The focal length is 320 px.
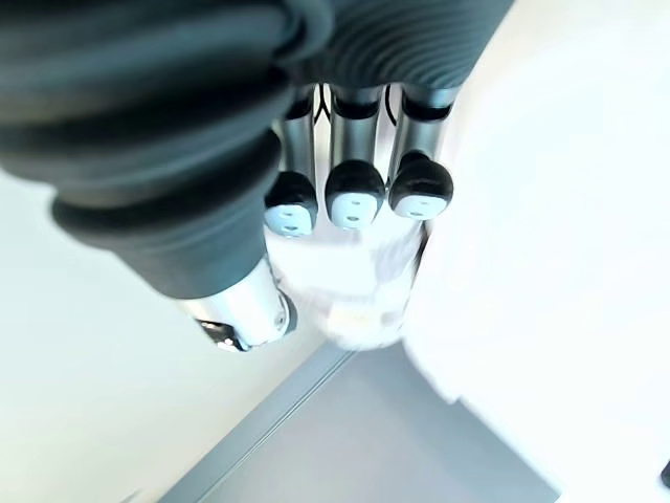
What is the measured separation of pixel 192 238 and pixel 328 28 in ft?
0.159

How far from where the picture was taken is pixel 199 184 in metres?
0.059

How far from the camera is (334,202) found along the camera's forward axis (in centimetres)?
13.7

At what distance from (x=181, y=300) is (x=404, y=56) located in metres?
0.086

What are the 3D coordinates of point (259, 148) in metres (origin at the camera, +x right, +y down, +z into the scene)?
(-0.013, -0.023, 0.063)

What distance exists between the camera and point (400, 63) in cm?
7.9

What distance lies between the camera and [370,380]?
118.9 centimetres

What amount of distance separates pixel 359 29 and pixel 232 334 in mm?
111

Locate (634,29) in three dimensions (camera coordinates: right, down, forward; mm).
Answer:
(218, -166, 214)

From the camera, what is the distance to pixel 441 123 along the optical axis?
0.386 ft

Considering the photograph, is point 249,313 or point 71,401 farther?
point 71,401

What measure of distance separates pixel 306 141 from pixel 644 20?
27.2 cm

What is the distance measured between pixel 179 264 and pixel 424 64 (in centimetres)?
7.8

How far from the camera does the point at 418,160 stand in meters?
0.126

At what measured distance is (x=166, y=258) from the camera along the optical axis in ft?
0.226

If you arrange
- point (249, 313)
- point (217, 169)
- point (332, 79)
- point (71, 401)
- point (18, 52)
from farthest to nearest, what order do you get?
point (71, 401) → point (249, 313) → point (332, 79) → point (217, 169) → point (18, 52)

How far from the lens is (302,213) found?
126mm

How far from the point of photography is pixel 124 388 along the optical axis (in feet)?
2.801

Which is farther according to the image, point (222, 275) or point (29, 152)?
point (222, 275)

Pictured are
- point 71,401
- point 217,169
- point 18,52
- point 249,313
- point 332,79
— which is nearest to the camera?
point 18,52

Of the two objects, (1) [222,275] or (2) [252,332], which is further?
(2) [252,332]

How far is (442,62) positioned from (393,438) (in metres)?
1.218

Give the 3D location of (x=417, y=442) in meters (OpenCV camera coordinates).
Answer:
(0.306, 0.603, 1.066)
